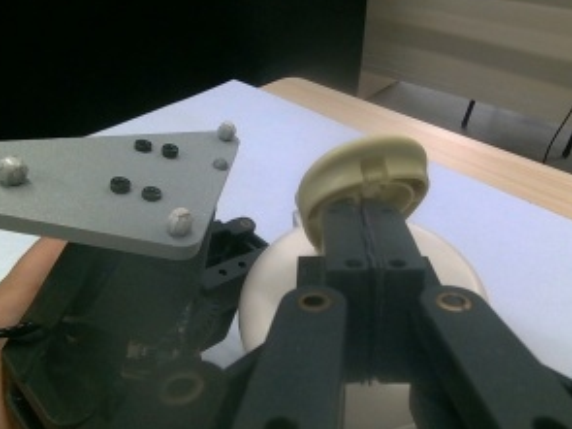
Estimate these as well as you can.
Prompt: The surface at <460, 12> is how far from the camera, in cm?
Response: ~129 cm.

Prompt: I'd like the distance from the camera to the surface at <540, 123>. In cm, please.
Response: ~158 cm.

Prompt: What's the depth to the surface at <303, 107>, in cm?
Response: ~49 cm.

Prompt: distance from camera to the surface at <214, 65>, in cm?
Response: ~92 cm.

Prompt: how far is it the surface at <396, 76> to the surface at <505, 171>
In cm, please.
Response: ~129 cm.

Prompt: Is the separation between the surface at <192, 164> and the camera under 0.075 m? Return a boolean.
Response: False

